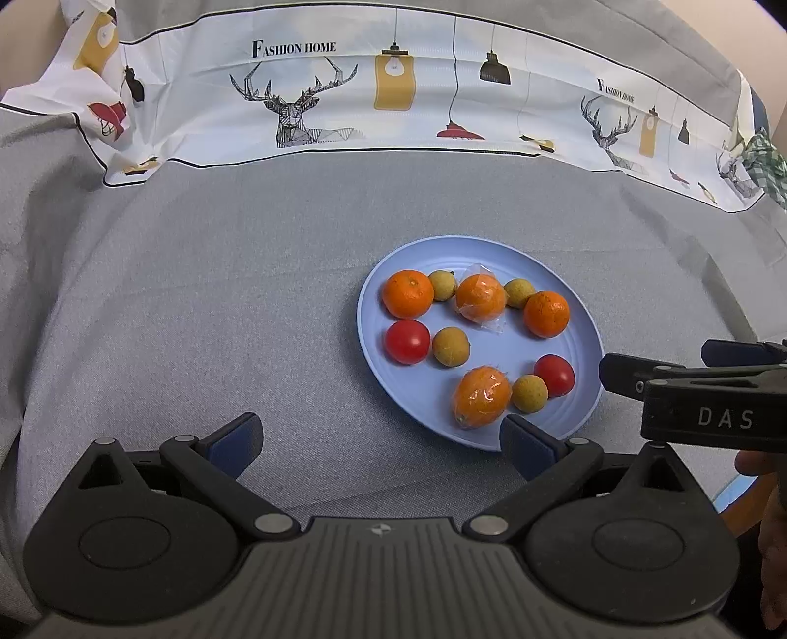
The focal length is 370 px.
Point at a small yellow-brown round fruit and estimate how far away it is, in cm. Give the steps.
Pixel: (449, 344)
Edge pixels: (451, 327), (451, 366)
Size in pixels = 366 − 327 = 39 px
True size ≈ 2.8 cm
Distance from the camera = focal length × true size / size in pixels = 370 × 2.8 / 39 = 26.6 cm
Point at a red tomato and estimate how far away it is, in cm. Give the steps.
Pixel: (408, 340)
Edge pixels: (384, 336), (428, 346)
Size in pixels = √((428 − 384)² + (346 − 336)²) = 45 px
True size ≈ 3.1 cm
Distance from the camera = focal length × true size / size in pixels = 370 × 3.1 / 45 = 25.5 cm
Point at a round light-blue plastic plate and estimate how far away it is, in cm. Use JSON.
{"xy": [422, 389], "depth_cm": 24.8}
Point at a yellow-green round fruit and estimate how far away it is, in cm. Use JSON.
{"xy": [529, 393], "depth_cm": 23.5}
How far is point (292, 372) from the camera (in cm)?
24.8
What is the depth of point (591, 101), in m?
0.532
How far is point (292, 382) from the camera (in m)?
0.243
